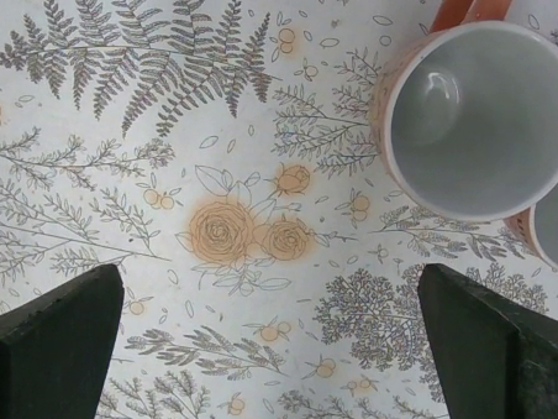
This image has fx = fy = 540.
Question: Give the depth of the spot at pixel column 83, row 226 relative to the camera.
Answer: 0.333 m.

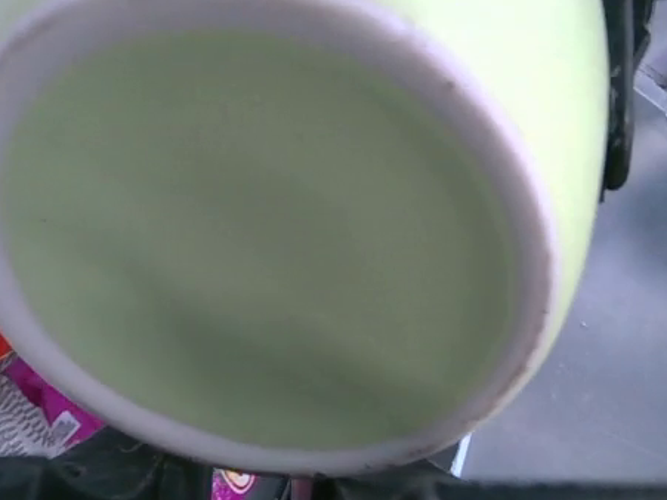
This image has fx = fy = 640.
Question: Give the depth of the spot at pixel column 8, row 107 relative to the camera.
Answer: 0.065 m.

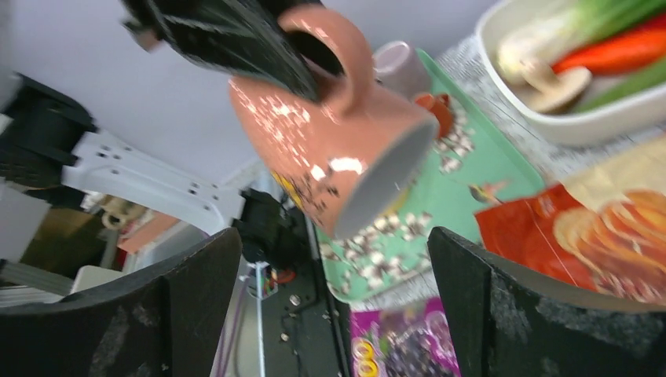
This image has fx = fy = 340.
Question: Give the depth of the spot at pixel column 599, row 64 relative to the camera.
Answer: 0.419 m.

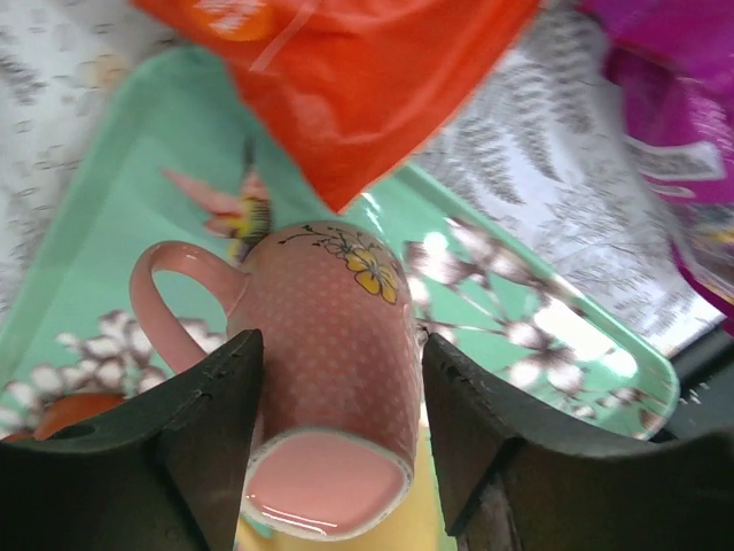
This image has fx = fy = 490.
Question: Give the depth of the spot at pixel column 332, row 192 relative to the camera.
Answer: 0.179 m.

